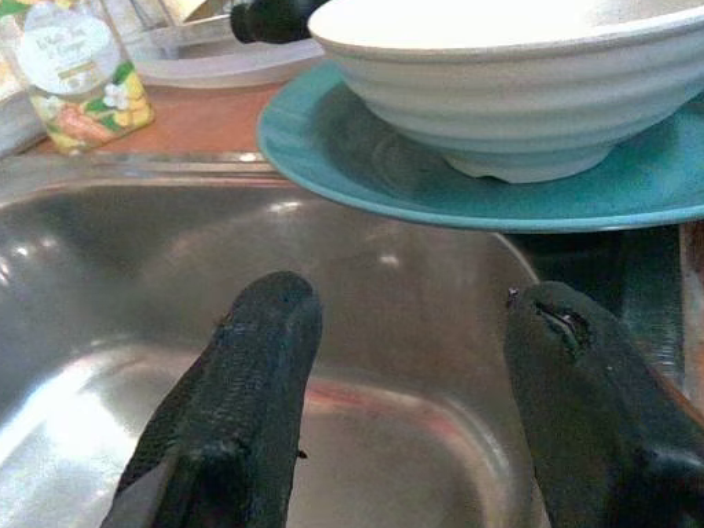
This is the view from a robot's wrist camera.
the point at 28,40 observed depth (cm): 36.2
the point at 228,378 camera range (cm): 6.9
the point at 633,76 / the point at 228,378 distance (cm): 13.3
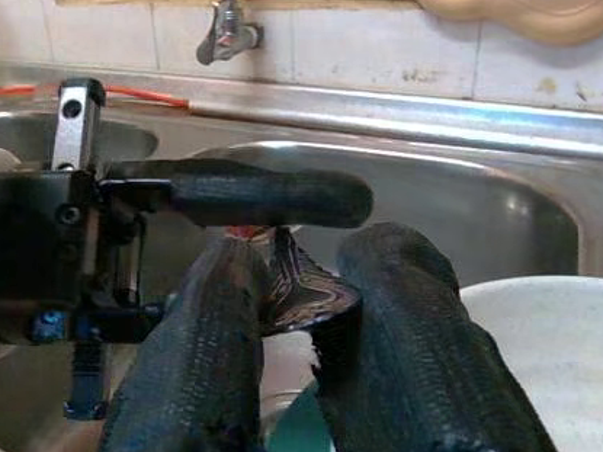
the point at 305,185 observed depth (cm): 17.6
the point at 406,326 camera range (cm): 7.0
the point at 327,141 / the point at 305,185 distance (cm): 38.4
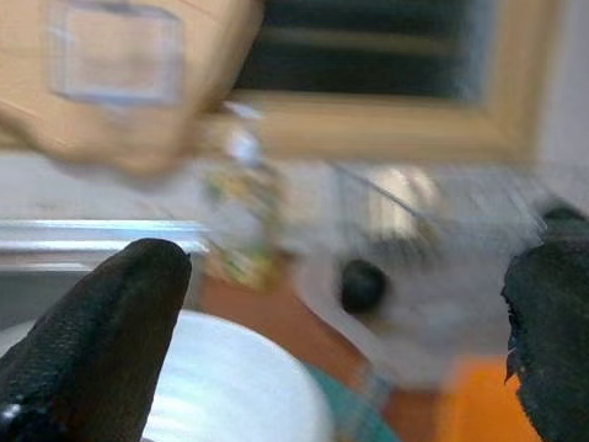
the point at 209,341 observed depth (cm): 27.5
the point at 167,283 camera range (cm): 8.7
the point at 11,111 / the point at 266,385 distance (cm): 49.5
